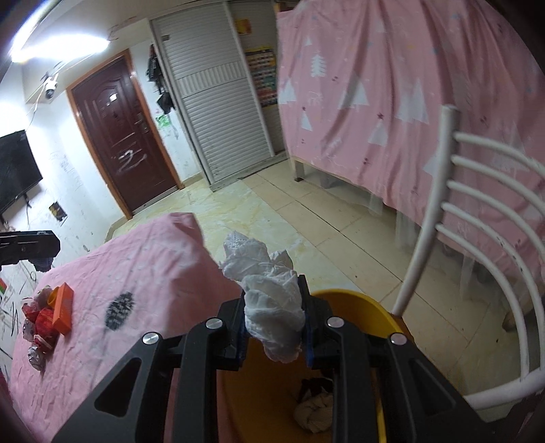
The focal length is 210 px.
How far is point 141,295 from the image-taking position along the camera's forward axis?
0.177 m

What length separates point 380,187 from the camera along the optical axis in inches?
38.42

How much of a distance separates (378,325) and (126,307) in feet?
0.962

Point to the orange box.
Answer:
(63,308)

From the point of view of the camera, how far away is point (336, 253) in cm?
113.1

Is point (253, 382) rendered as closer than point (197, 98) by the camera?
Yes

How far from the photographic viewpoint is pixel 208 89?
1527 mm

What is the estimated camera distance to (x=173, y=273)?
0.191 meters

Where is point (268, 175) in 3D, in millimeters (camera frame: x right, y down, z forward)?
(-52, -580, 2065)

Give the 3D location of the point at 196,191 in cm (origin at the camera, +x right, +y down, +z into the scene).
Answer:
(-89.4, -47.6, 226.4)

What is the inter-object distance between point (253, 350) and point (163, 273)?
0.540ft

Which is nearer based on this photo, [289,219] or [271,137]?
[289,219]

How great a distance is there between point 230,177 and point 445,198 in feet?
6.798

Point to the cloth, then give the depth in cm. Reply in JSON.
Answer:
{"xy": [136, 272], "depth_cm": 20.7}

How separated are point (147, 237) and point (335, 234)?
112.2cm

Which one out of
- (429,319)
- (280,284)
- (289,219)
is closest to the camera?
(280,284)

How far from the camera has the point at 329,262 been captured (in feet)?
3.594

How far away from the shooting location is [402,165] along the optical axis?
813 mm

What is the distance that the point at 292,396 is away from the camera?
315 millimetres

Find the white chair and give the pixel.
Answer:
(477,218)
